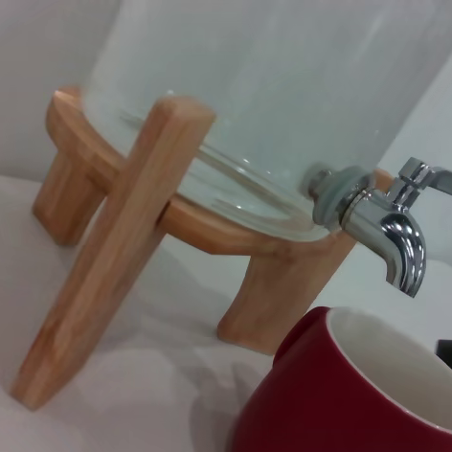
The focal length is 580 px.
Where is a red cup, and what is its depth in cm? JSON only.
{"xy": [351, 390], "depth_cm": 21.9}
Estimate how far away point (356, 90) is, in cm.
24.1
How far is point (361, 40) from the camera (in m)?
0.229
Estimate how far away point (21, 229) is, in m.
0.355
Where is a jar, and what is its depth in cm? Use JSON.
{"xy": [313, 83], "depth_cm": 23.8}
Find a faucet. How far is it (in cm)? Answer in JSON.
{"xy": [377, 217], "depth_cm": 24.5}
